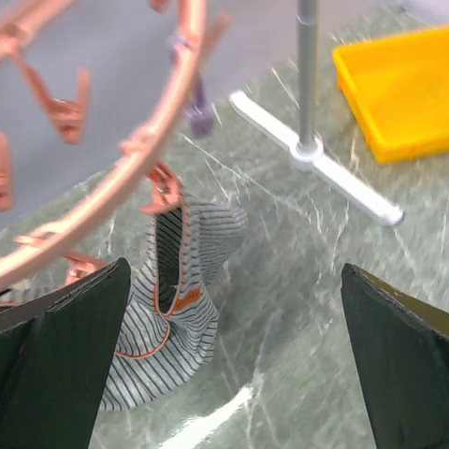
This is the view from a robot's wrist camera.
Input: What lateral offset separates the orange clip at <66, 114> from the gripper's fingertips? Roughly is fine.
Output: About 12cm left, I think.
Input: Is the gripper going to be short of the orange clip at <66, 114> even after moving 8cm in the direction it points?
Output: yep
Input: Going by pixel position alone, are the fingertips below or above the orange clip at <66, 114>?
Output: In the photo, the fingertips are below the orange clip at <66, 114>.
